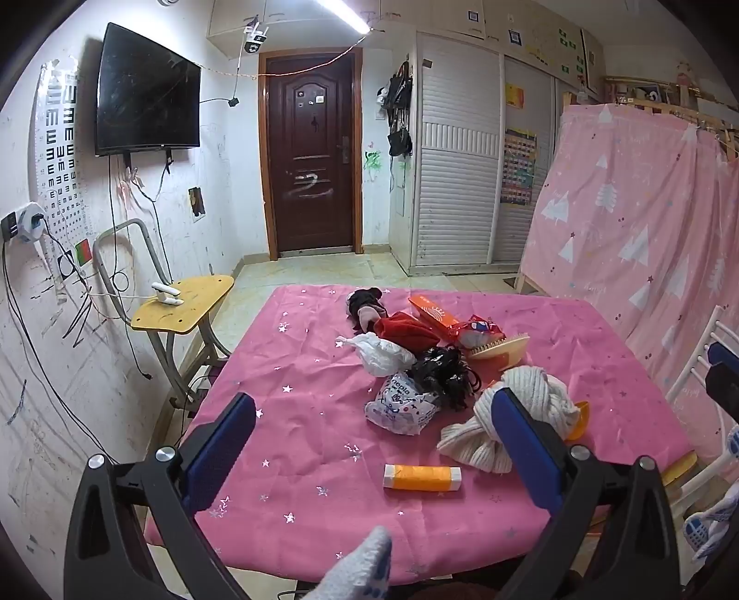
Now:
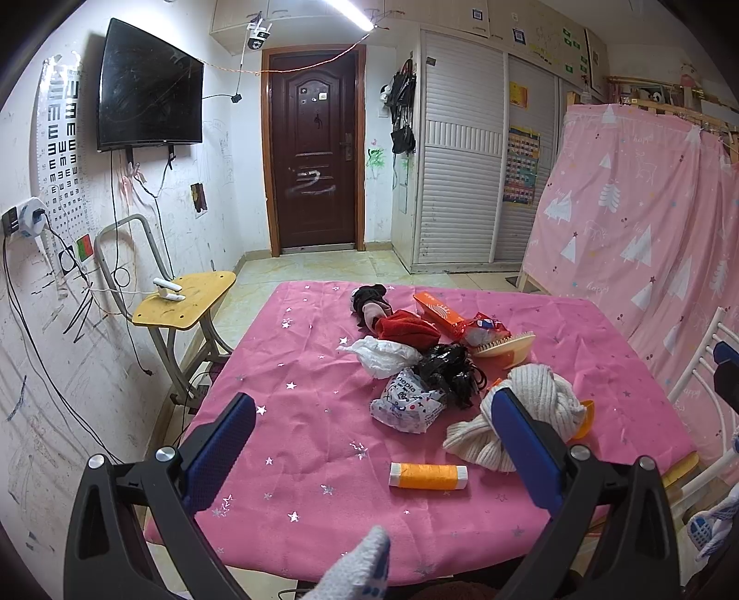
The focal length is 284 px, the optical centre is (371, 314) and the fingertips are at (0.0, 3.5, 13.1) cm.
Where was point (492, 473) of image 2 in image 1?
[486, 474]
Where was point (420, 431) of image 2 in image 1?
[413, 433]
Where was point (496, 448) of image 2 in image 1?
[490, 450]
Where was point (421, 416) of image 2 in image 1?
[415, 418]
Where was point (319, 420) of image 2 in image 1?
[314, 422]
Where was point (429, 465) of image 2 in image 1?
[423, 467]
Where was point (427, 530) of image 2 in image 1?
[420, 530]
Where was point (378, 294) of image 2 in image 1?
[373, 298]
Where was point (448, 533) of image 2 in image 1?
[441, 533]
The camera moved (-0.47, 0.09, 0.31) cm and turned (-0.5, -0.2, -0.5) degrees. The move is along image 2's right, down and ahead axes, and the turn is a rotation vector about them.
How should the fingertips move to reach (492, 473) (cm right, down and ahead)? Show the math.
In image 1: (486, 474)
Lens distortion: too large to triangulate
Estimated depth ~ 18.4 cm
Right of the camera ~ 9.6 cm
Down from the camera ~ 12.6 cm
From the fingertips = (right, down, depth) - fingertips = (9.6, 12.6, 18.4) - (0.0, 3.5, 13.1) = (9.6, 9.1, 5.3) cm
Would the fingertips close on that exact spot? no
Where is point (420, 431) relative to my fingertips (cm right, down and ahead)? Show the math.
In image 1: (413, 433)
Lens distortion: small
Corrected for the turn = (413, 433) rotated by (0.5, 0.2, 0.5) degrees = (413, 431)
Shift in x = 413 - 420 = -7 px, too small to triangulate
Estimated depth ~ 21.2 cm
Right of the camera ~ 3.9 cm
Down from the camera ~ 9.4 cm
From the fingertips = (right, down, depth) - fingertips = (3.9, 9.4, 21.2) - (0.0, 3.5, 13.1) = (3.9, 5.9, 8.1) cm
Would the fingertips close on that exact spot? no
